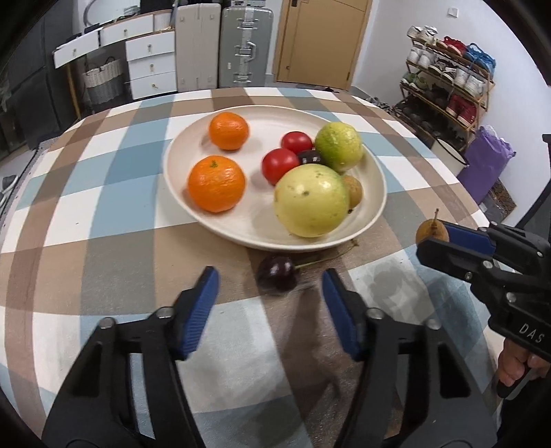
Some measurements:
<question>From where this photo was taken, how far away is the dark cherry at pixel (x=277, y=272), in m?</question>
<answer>Roughly 0.136 m.</answer>
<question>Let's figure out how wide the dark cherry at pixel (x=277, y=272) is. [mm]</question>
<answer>It's about 29 mm across.</answer>
